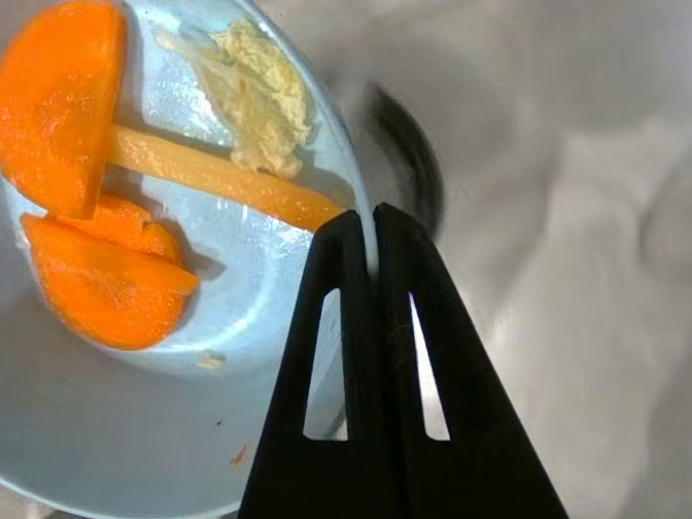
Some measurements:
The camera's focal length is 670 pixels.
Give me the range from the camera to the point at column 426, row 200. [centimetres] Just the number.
58.1
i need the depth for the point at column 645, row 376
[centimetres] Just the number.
56.1
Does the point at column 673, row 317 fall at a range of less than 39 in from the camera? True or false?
True
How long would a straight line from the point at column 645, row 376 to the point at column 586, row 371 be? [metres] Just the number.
0.046
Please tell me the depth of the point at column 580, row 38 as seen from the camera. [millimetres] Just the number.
525
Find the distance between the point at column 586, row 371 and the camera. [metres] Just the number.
0.572
